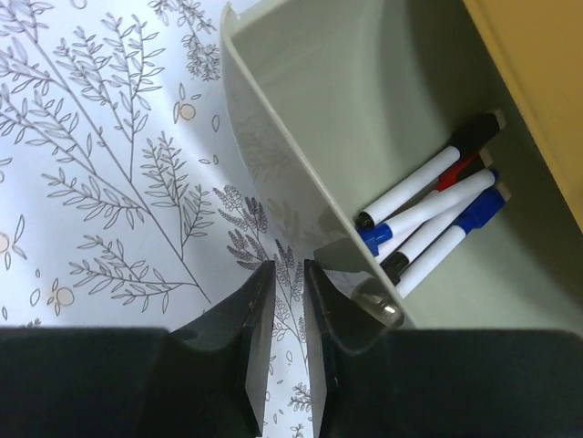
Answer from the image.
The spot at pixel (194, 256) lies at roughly 17.4 cm from the camera.
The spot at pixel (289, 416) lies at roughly 19.6 cm from the camera.
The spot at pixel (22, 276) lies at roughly 14.8 cm from the camera.
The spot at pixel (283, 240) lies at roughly 19.1 cm from the camera.
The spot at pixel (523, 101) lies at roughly 12.1 cm from the camera.
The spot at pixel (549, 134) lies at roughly 12.2 cm from the camera.
